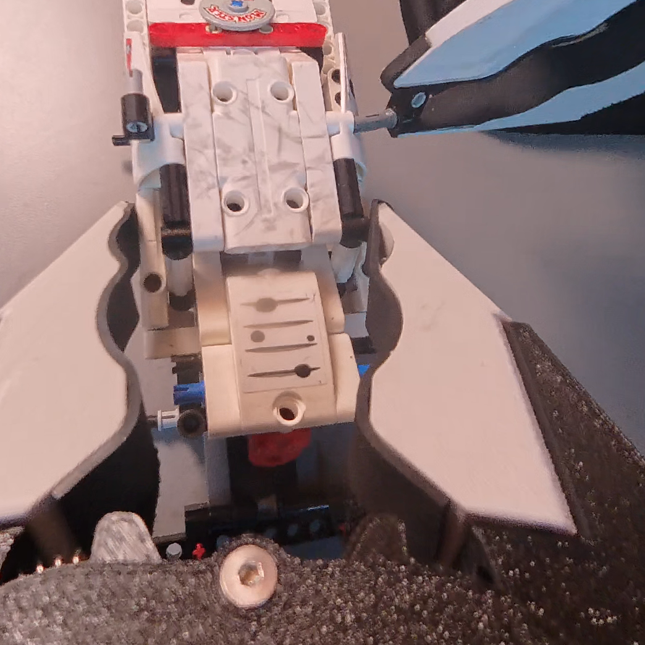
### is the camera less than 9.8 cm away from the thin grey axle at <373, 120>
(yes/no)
no

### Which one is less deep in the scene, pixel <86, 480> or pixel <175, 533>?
pixel <86, 480>

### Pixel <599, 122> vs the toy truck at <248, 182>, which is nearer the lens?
the toy truck at <248, 182>

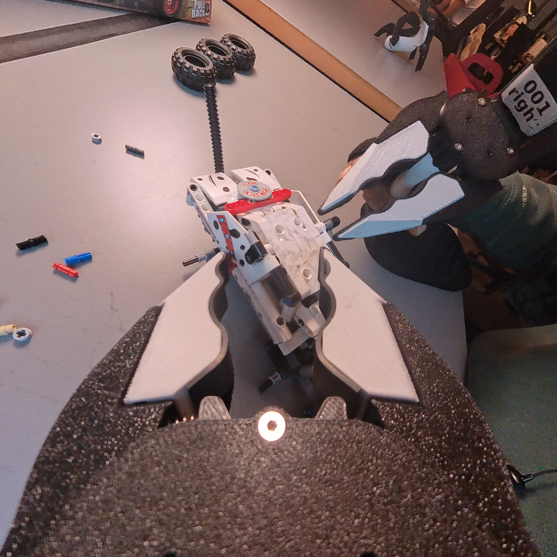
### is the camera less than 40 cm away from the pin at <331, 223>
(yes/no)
yes

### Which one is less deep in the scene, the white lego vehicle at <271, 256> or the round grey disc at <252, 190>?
the white lego vehicle

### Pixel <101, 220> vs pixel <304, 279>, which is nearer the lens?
pixel <304, 279>

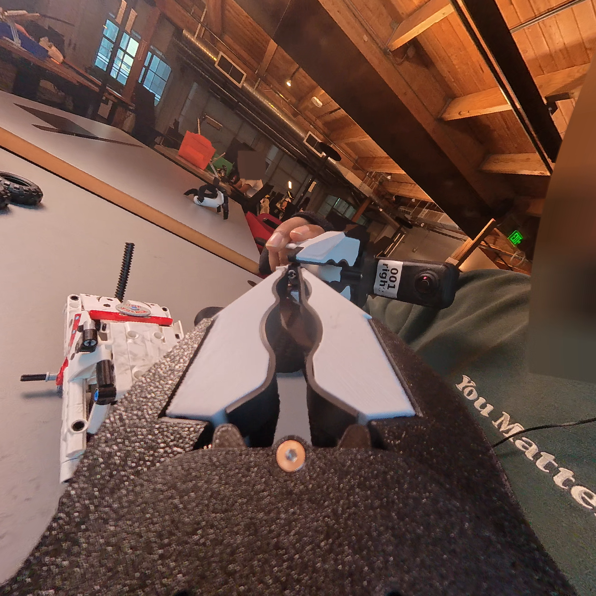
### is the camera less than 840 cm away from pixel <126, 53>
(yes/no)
yes

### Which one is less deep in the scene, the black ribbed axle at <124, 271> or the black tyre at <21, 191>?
the black ribbed axle

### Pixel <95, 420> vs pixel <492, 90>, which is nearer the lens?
pixel <95, 420>

